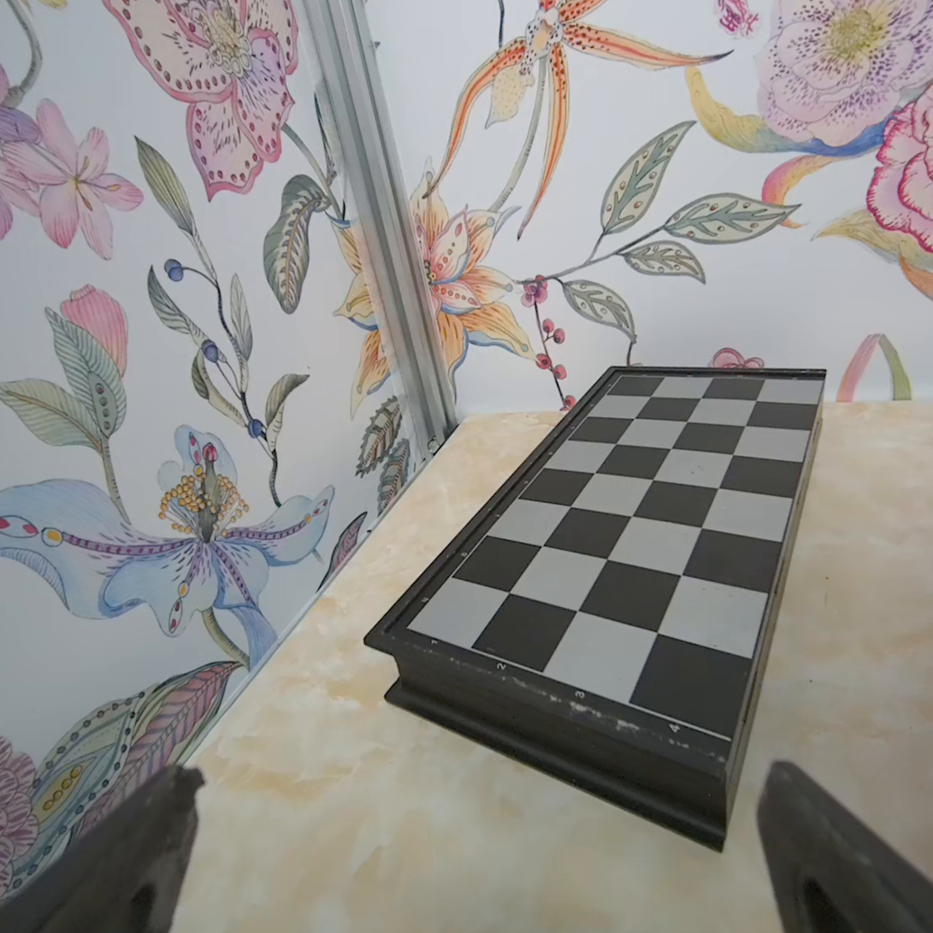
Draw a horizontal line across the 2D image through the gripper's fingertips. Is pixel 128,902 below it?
Yes.
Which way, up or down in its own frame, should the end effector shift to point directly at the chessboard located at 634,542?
Down.
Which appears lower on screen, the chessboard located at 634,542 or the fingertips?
The fingertips.
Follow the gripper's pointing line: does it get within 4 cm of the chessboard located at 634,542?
No.
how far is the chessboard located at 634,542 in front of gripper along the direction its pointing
178 mm.
